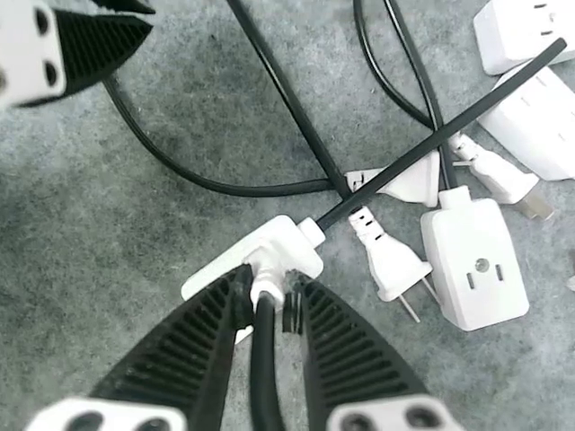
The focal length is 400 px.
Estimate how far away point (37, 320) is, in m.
0.157
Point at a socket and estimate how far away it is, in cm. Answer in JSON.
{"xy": [473, 256], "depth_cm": 16.5}
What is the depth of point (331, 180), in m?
0.172
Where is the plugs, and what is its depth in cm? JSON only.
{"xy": [392, 261], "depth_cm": 16.9}
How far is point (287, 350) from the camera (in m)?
0.169
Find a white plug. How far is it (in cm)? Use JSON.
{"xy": [267, 280], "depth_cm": 12.1}
